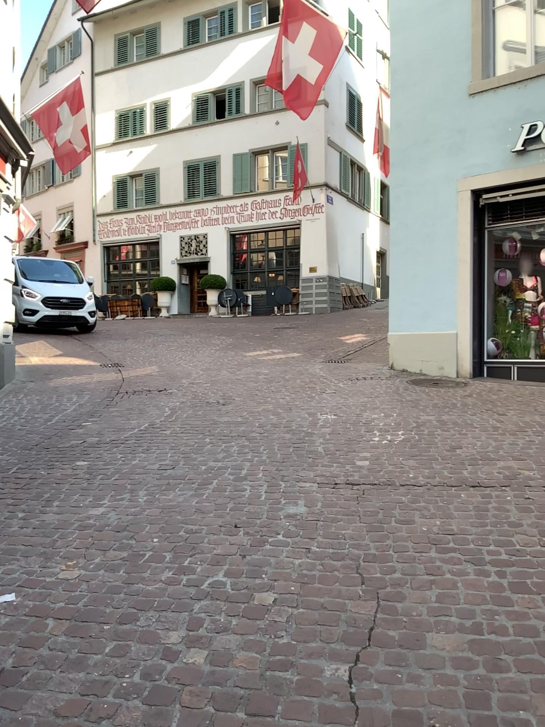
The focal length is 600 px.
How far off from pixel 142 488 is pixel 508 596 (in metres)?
2.33

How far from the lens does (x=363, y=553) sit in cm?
287

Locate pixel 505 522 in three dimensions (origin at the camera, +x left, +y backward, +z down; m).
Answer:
(-1.19, -3.12, 0.83)

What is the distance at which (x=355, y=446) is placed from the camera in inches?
183

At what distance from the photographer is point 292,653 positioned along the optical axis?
84.7 inches

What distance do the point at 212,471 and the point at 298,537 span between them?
49.8 inches

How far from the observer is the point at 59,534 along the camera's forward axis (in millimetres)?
3252

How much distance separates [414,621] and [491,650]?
293 mm

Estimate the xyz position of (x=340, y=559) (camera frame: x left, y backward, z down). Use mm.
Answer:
(-313, -2822, 924)

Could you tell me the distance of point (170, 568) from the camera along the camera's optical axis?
281cm

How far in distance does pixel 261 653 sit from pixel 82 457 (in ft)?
9.60

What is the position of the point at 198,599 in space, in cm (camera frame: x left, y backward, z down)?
(31, -253, 99)

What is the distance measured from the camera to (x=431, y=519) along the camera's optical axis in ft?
10.5

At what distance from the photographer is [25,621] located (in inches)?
95.9

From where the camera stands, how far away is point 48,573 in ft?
9.22

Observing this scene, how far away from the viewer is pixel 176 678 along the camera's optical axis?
205 centimetres
